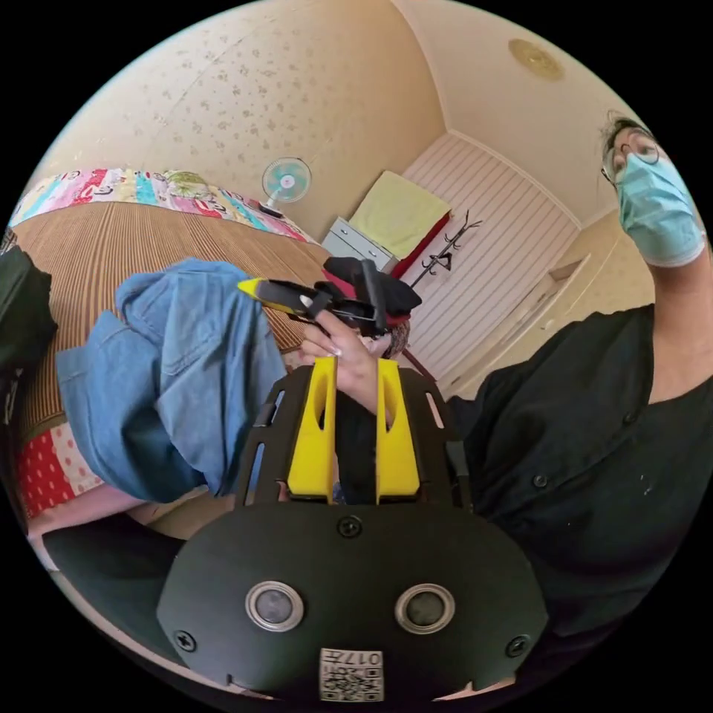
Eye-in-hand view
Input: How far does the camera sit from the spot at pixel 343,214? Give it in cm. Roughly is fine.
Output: 235
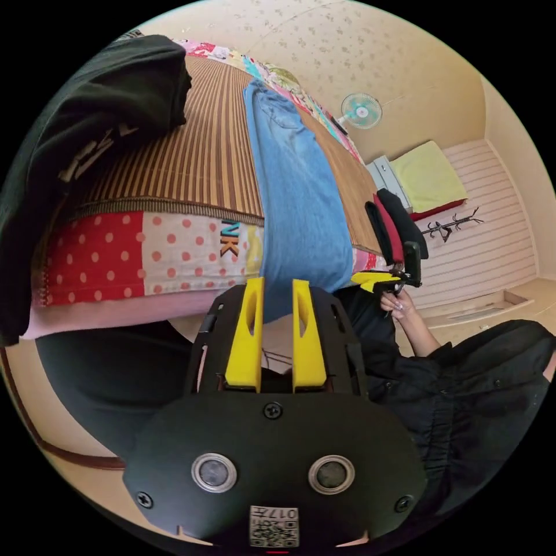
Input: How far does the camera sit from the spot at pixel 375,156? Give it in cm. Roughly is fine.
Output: 180
